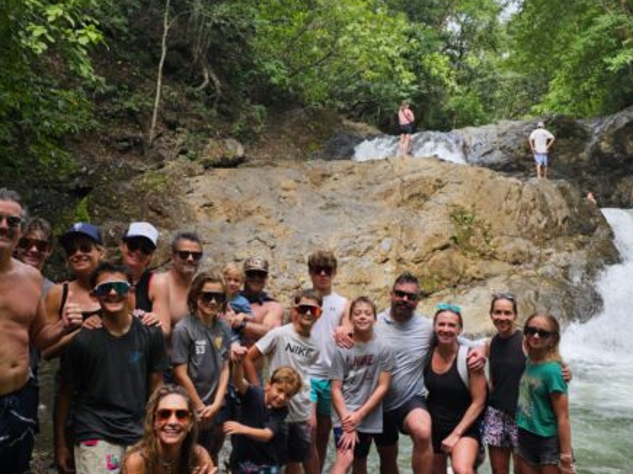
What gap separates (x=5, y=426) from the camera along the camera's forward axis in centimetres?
307

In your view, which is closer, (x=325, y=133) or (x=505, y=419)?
(x=505, y=419)

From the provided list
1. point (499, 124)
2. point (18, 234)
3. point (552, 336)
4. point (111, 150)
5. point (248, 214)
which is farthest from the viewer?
point (499, 124)

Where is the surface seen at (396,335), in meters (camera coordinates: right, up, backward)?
(0.64, -0.78, -4.65)

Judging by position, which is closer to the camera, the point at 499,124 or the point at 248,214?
the point at 248,214

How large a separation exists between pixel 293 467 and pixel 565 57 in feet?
61.4

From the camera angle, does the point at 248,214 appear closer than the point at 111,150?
Yes

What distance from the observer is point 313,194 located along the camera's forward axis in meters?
14.4

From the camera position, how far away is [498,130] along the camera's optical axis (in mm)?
19659

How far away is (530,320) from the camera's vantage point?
4.05 metres

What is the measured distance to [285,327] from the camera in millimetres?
4328

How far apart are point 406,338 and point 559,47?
1859cm

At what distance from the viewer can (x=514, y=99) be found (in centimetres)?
3099

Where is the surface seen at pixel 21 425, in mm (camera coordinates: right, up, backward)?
(-1617, -1033, -3183)

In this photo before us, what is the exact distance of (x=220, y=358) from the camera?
3974mm

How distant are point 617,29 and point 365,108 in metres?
10.7

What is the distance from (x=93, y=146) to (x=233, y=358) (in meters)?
13.6

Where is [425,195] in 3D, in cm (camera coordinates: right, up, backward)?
(257, 97, -1393)

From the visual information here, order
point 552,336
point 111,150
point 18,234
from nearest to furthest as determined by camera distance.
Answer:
1. point 18,234
2. point 552,336
3. point 111,150

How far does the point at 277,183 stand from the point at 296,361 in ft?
34.7

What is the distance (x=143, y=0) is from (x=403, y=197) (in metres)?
12.0

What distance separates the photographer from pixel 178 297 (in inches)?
164

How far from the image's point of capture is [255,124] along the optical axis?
828 inches
